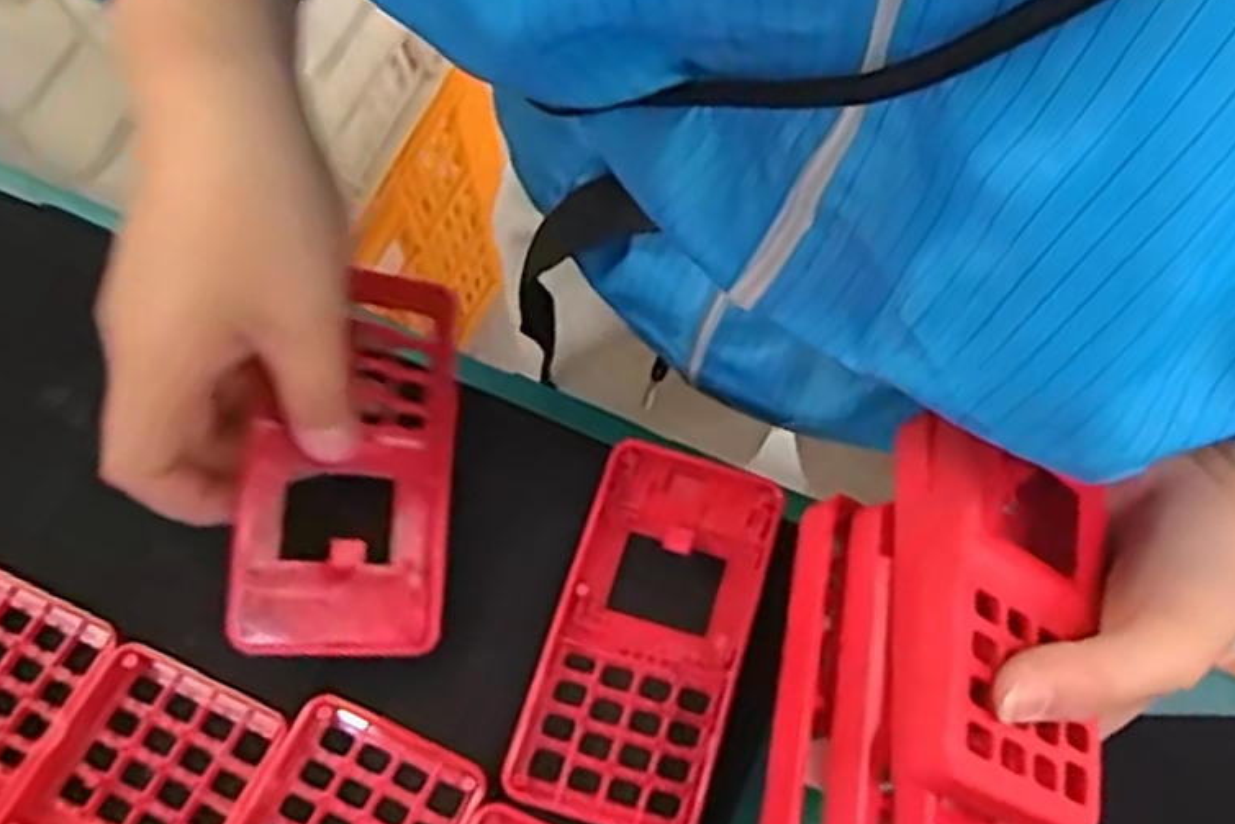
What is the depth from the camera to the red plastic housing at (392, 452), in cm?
34.8
